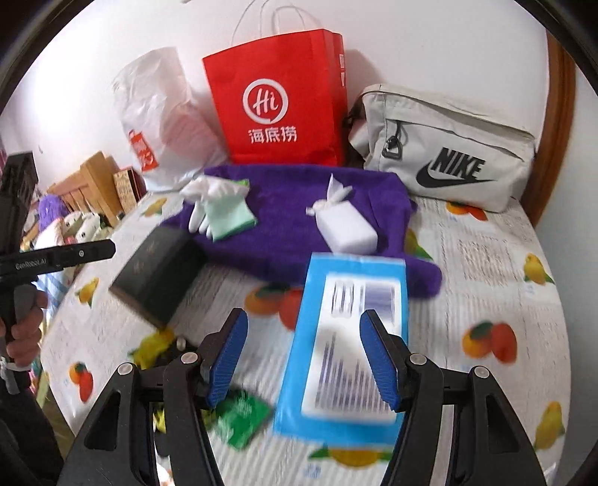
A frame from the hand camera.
- how far away is the surface at <234, 175> from the camera in this shot
Answer in centimetres.
- About 41.8 centimeters.
- how far away is the surface at <223, 211> from the camera in this shot
Answer in centimetres.
- About 32.7 centimeters.
- how far away is the surface at <213, 380> from the camera in this shot
Answer in centimetres.
- About 6.6 centimeters.
- how far away is the surface at <220, 260> from the camera in this shot
Answer in centimetres.
- About 28.2 centimeters.
- how far away is the surface at <413, 214> from the camera in this shot
Answer in centimetres.
- About 32.6 centimeters.
- how far away is the surface at <132, 310> from the camera in this shot
Answer in centimetres.
- About 20.2 centimeters.
- What distance separates the surface at <223, 211> from the surface at <234, 175>? Answer in centimetres.
- About 12.8 centimeters.
